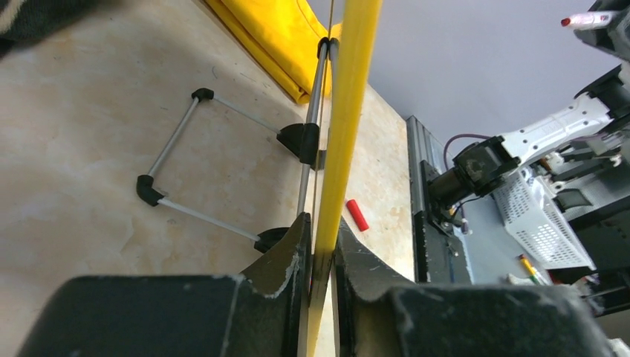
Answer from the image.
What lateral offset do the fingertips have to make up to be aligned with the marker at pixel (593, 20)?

From here, 171 mm right.

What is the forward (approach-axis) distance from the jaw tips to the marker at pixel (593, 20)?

123 mm from the fingertips.

